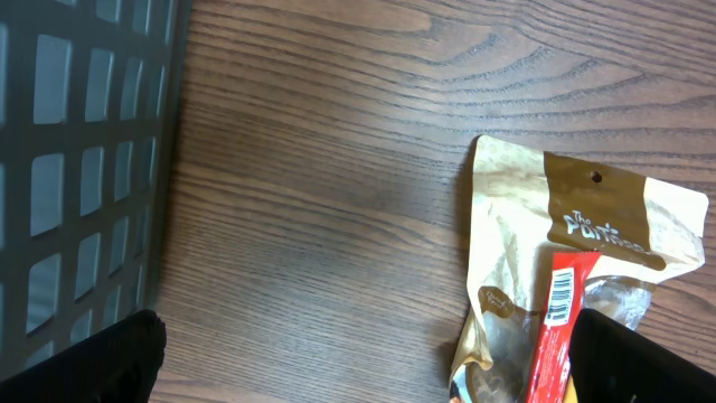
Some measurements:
Would the grey basket @ (91, 50) be described as being to the right of the gripper?
no
If the robot's other arm moved the brown pouch @ (557, 203) into line with this gripper, toward which side of the image would it move it?
left
The grey basket @ (91, 50) remains still. In the picture, must the brown pouch @ (557, 203) travel down or up to get to it?
up
i'm wondering: would 17 cm forward take the fingertips past the grey basket @ (91, 50)?
yes
Okay, so there's the grey basket @ (91, 50). Is the brown pouch @ (557, 203) farther from the camera than that, or closer?
farther
